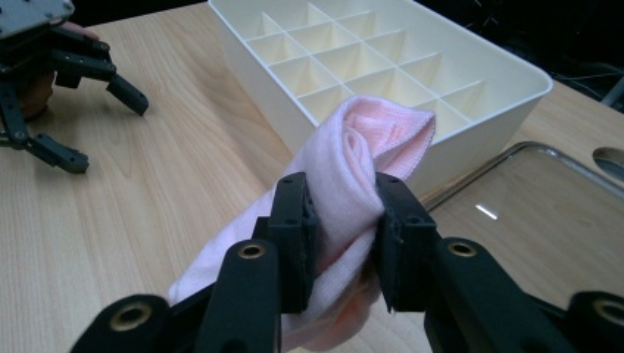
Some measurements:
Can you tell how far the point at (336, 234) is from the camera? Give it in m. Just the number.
0.088
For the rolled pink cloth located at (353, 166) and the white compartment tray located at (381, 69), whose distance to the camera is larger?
white compartment tray
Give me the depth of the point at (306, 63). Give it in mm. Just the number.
324
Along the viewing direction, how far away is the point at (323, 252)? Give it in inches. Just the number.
3.6
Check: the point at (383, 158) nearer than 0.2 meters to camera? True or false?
True.
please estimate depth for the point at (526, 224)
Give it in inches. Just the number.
9.9
